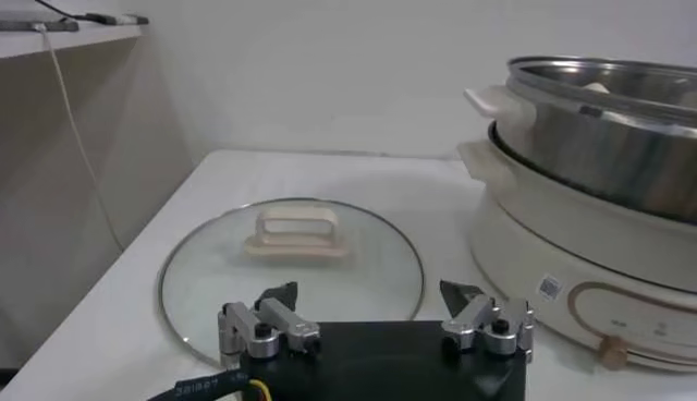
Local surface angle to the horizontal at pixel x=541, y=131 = 85 degrees
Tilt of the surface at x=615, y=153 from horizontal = 86 degrees
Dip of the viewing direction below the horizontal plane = 30 degrees
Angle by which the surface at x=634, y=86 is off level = 80 degrees
